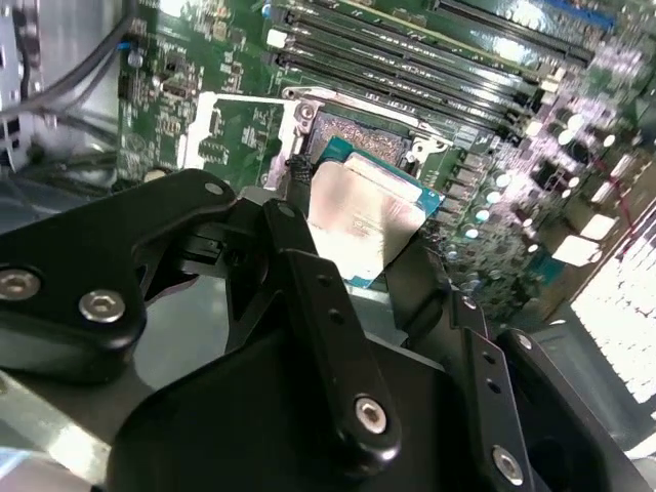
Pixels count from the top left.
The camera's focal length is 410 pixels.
- Quick check: how far is the point at [98, 166] from the point at [255, 63]?
(a) 9.3 centimetres
(b) 6.5 centimetres
(c) 13.2 centimetres
- (c)
- What's the range from the camera to the point at [258, 128]?
(a) 50.2 centimetres
(b) 12.0 centimetres
(c) 24.5 centimetres
(d) 102.9 centimetres
- (c)
- What's nearer the camera in this picture, the point at [542, 156] or the point at [467, 381]?
(a) the point at [542, 156]
(b) the point at [467, 381]
- (b)
- Distance from camera: which is greater, the point at [98, 166] or the point at [124, 250]?
(a) the point at [98, 166]
(b) the point at [124, 250]
- (a)
- Compute the depth of the point at [374, 318] in camera coordinates.
(a) 47.7 centimetres
(b) 29.3 centimetres
- (b)
- Calculate the distance from the point at [124, 250] to the point at [258, 128].
(a) 18.7 centimetres
(b) 38.0 centimetres
- (a)
- distance from camera to the point at [255, 63]?
(a) 22.5 centimetres
(b) 13.6 centimetres
- (a)
